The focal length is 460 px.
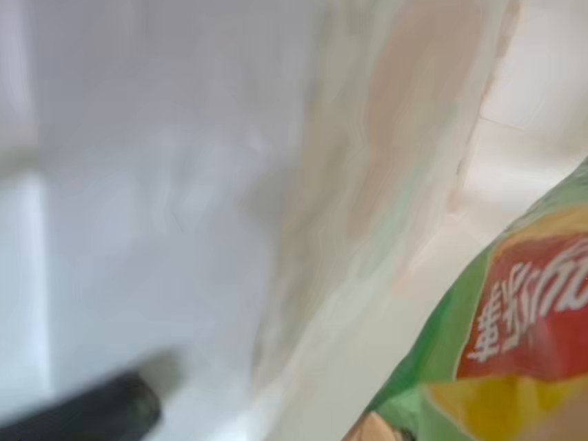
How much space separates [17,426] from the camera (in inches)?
3.28

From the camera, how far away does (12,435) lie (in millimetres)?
83

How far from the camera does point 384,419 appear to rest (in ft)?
0.35

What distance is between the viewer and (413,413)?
0.321 feet

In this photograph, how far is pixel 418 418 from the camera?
9.3 cm
